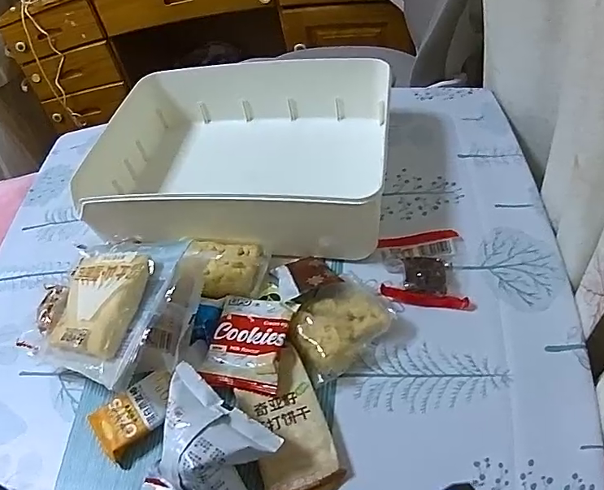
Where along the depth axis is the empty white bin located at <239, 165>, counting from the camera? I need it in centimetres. 60 cm
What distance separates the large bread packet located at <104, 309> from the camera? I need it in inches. 15 in
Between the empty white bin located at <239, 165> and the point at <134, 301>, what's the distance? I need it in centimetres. 27 cm
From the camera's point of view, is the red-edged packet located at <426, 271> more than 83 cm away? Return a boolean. false
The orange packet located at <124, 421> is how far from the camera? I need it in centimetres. 37 cm
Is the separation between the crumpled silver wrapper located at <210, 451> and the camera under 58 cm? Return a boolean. true
